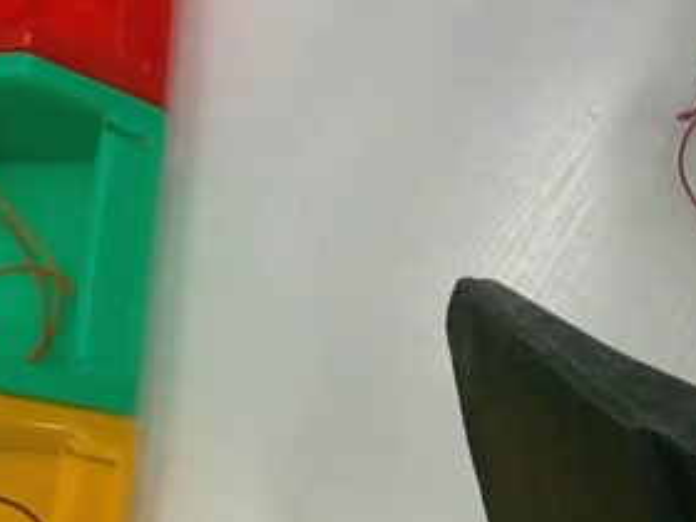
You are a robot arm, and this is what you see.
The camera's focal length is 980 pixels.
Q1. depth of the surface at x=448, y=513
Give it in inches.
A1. It's roughly 13.9 in from the lens.

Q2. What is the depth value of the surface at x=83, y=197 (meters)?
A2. That's 0.394 m.

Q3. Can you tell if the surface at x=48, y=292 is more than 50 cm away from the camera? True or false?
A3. False.

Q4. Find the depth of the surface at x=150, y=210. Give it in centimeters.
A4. Its depth is about 36.6 cm.

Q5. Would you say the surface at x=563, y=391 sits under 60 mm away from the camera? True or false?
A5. False.

